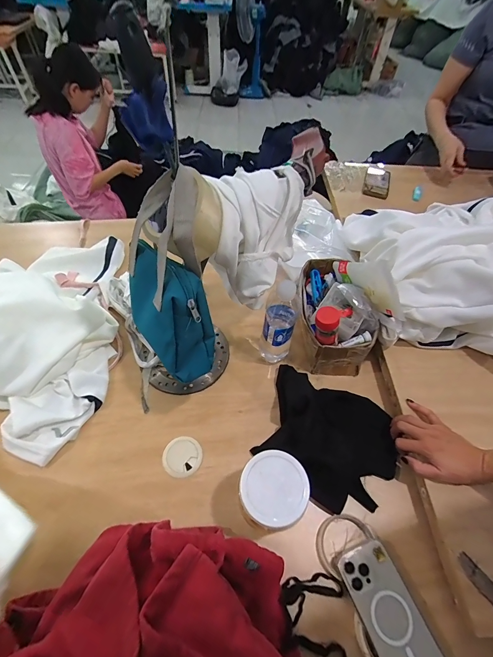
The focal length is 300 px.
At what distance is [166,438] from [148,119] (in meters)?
0.47

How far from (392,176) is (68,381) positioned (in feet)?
3.69

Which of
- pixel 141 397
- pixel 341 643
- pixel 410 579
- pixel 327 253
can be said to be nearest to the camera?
pixel 341 643

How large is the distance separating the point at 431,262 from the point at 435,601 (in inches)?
21.19

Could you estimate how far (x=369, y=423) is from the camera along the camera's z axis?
1.858 ft

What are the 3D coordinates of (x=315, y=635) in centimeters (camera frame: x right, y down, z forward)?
(9.3, 41.0, 39.5)

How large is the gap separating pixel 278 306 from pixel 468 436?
397 millimetres

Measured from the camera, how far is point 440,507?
450 mm

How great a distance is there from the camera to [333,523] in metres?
0.47

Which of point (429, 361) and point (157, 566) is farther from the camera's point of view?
point (429, 361)

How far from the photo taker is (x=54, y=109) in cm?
125.5

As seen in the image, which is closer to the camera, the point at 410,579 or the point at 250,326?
the point at 410,579

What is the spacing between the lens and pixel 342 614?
1.327ft

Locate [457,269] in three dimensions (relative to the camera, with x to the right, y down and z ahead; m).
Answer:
(0.384, -0.107, 0.546)

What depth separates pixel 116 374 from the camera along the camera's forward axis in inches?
24.13

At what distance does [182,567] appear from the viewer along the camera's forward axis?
338 mm

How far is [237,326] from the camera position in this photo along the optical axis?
682 millimetres

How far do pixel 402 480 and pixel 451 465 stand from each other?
9.1cm

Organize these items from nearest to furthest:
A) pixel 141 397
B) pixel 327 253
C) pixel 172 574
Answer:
pixel 172 574
pixel 141 397
pixel 327 253

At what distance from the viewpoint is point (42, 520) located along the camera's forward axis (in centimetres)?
45.7

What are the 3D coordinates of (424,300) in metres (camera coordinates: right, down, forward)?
(0.342, -0.054, 0.575)

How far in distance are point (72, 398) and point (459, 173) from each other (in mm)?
1261

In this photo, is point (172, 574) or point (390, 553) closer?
point (172, 574)
